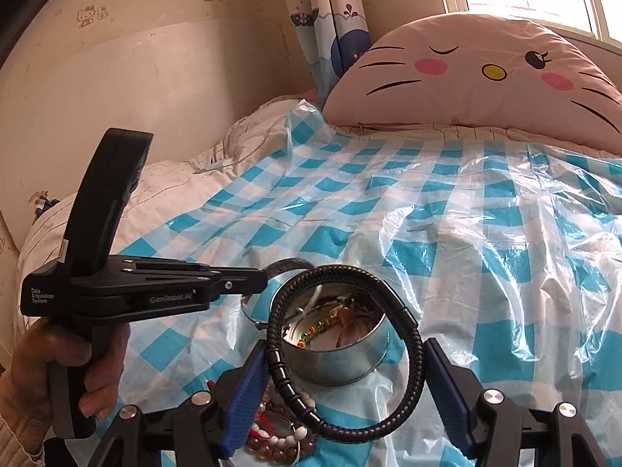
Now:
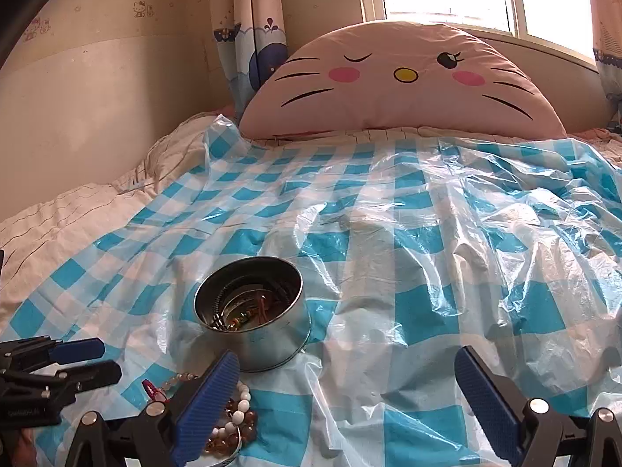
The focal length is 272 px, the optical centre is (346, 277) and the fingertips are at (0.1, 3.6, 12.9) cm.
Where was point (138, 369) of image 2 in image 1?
[203, 364]
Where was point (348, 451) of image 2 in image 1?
out of view
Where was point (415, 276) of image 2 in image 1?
[499, 307]
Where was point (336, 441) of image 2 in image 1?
out of view
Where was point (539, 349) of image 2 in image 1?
[600, 407]
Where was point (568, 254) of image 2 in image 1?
out of view
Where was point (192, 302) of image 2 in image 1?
[267, 301]
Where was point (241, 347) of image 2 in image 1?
[314, 357]
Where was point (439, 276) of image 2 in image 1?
[523, 312]
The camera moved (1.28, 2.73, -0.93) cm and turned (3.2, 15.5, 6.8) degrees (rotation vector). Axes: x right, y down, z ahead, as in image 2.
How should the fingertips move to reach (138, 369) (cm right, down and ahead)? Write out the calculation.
In image 1: (203, 364)
Lens distortion: too large to triangulate
Estimated depth ~ 18.2 cm
Right of the camera ~ -19.1 cm
Down from the camera ~ 8.5 cm
Offset = (right, down, depth) - fingertips = (-19.1, 8.5, 18.2) - (0.1, 3.6, 12.9) = (-19.2, 4.9, 5.3) cm
Between the fingers? no
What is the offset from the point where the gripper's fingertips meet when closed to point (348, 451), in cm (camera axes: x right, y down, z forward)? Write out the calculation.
In image 1: out of view, so can't triangulate
Estimated depth ~ 13.8 cm
Right of the camera ~ 0.1 cm
Down from the camera ~ 10.4 cm
Offset = (right, down, depth) - fingertips = (0.1, 10.4, 13.8) - (0.1, 3.6, 12.9) = (0.0, 6.8, 0.9) cm
Between the fingers? no
